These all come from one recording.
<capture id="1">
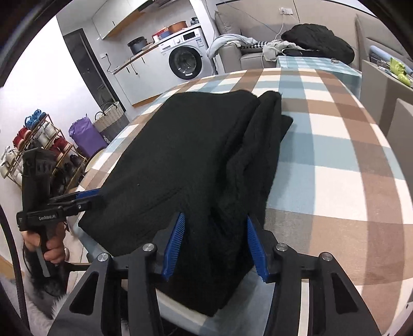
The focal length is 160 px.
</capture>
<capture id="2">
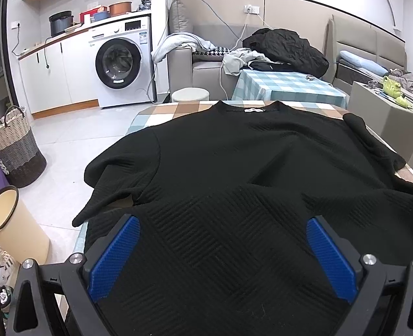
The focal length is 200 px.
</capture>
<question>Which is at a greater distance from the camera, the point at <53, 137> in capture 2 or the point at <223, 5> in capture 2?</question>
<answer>the point at <223, 5> in capture 2</answer>
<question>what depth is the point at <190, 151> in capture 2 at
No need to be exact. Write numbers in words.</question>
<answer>forty-nine centimetres</answer>
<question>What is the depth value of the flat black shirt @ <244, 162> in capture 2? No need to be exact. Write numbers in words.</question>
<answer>forty-seven centimetres</answer>
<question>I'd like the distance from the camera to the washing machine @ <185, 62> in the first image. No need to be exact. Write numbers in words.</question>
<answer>one hundred eighty-six centimetres</answer>
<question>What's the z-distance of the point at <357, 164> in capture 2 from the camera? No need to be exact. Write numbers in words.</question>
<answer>forty-four centimetres</answer>
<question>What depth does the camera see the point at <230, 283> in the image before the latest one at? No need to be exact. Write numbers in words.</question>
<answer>ten centimetres</answer>
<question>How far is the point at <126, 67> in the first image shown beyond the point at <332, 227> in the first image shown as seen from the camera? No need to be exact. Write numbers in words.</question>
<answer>two hundred eighteen centimetres</answer>
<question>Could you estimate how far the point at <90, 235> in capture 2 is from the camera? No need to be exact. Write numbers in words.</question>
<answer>twenty-seven centimetres</answer>
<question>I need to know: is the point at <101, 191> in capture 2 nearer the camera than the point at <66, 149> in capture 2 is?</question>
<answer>yes</answer>
